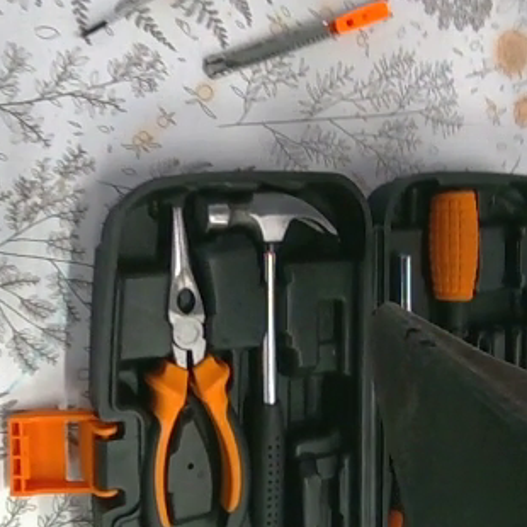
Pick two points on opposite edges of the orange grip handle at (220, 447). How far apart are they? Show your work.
True span ~ 8.0 cm
Edges: (208, 354), (230, 512)
Apparent span = sqrt((230 - 208)**2 + (512 - 354)**2) = 160 px
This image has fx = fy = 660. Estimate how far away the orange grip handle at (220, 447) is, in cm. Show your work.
Depth = focal length * true span / apparent span = 660 * 8.0 / 160 = 33.0 cm
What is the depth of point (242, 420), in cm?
33.9
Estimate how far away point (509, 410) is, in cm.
8.6
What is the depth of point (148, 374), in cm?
30.0
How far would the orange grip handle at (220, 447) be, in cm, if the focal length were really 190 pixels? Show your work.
Depth = focal length * true span / apparent span = 190 * 8.0 / 160 = 9.5 cm
